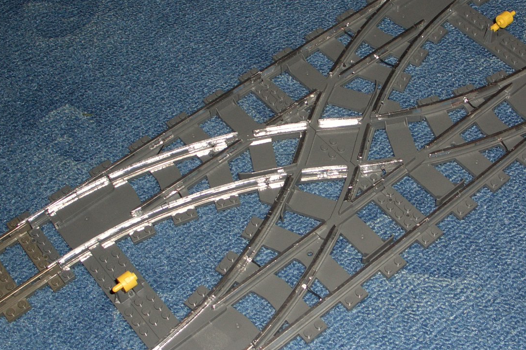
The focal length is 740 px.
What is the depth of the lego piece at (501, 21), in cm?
56.1
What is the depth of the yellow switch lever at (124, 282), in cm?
44.3
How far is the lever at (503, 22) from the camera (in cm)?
56.1
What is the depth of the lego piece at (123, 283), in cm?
44.3
